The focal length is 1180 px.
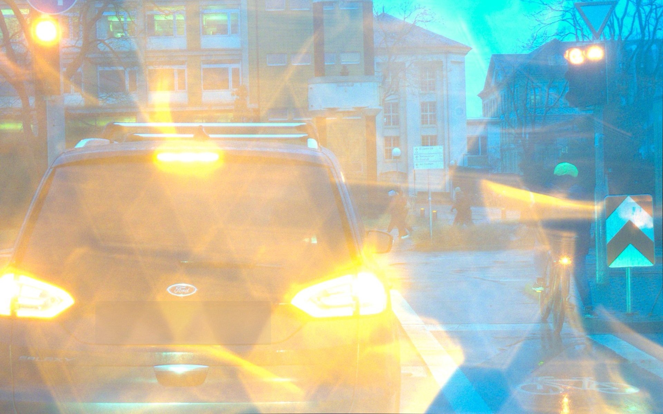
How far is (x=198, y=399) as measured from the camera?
4.66 m

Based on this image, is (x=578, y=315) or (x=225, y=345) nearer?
(x=225, y=345)

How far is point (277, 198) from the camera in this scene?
15.6 feet

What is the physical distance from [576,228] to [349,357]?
8.18m

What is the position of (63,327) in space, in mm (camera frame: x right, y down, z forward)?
(-1079, 503, 4791)

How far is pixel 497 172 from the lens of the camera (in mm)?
12628

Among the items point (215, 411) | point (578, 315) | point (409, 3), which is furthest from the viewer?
point (409, 3)

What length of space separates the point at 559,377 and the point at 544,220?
5.41 feet

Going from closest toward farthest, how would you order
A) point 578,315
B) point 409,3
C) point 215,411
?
point 215,411 < point 578,315 < point 409,3

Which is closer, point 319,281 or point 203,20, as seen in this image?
point 319,281

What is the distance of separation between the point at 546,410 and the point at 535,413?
0.41ft

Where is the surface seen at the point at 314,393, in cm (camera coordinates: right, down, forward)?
(-6, 76, 474)

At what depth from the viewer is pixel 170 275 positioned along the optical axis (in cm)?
471

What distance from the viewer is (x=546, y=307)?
41.0 feet

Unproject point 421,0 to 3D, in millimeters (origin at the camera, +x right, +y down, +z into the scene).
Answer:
(1219, -2656, 15663)

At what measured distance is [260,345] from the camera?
4736 millimetres

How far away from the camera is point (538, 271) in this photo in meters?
12.5

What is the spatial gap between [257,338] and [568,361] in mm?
8281

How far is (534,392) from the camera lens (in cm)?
1244

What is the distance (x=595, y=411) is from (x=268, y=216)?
834cm

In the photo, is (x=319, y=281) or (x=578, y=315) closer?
(x=319, y=281)

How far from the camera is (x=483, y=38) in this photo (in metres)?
15.7

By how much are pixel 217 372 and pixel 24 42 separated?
8.70 metres
